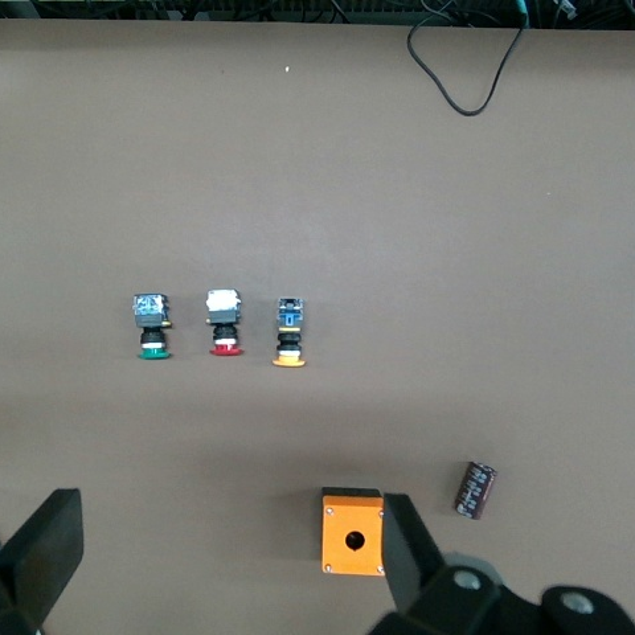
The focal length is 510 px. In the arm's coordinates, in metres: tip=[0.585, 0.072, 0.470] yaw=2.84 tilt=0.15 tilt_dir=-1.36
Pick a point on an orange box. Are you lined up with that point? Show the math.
Orange box: at (351, 509)
Going straight down, the gripper lands at: (287, 372)
Error right in the image: about 0.071 m
Error up in the image: about -0.151 m
Image right, in the arm's axes = (cos(yaw), sin(yaw)) = (cos(2.84), sin(2.84)) = (-0.955, 0.297)
Image up, in the arm's axes = (-sin(yaw), cos(yaw)) = (-0.297, -0.955)
Move = error right * image right + error up * image up = 0.071 * (-0.955, 0.297) + (-0.151) * (-0.297, -0.955) = (-0.023, 0.165) m
Target = tip + move = (0.585, 0.072) + (-0.023, 0.165) = (0.562, 0.237) m
Length of the move = sqrt((-0.023)^2 + 0.165^2) = 0.167 m
Lined up (within 0.02 m)? 0.167 >= 0.02, so no
